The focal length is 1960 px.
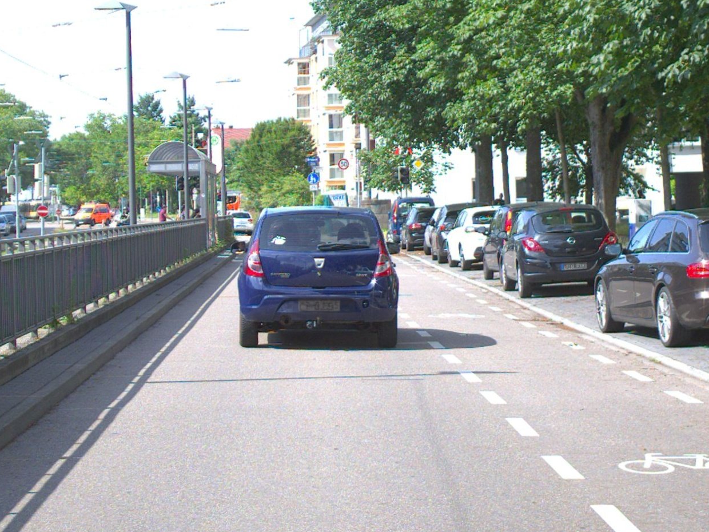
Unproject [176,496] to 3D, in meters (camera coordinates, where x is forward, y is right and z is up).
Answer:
(10.20, -0.93, -1.19)

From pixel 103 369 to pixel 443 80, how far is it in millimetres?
43946

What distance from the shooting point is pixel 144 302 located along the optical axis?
26587 millimetres

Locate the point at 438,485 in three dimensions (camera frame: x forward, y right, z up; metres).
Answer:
(10.63, 0.46, -1.18)

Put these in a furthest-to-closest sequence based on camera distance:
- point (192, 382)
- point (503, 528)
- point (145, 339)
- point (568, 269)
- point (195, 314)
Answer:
point (568, 269)
point (195, 314)
point (145, 339)
point (192, 382)
point (503, 528)

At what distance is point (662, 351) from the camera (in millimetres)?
20378

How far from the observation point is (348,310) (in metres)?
19.9

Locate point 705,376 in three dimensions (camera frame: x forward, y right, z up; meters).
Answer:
(17.59, 3.14, -0.98)

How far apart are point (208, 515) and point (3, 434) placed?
2.90 metres

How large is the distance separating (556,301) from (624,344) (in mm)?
8960

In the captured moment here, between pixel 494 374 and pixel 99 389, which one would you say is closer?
pixel 99 389

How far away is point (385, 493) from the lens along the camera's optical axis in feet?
34.0

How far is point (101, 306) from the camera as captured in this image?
22.5 m

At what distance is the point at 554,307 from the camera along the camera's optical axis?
29.4m

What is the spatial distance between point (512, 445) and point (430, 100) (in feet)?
161

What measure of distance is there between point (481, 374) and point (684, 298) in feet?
12.1

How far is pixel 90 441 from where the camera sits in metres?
12.6

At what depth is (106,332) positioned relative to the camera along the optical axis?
2151cm

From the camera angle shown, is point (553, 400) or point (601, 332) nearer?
point (553, 400)

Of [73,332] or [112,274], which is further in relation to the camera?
[112,274]

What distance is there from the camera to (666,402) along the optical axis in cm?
1507

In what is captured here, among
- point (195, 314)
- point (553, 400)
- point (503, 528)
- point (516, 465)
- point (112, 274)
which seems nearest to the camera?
point (503, 528)

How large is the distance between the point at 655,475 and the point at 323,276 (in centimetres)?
899
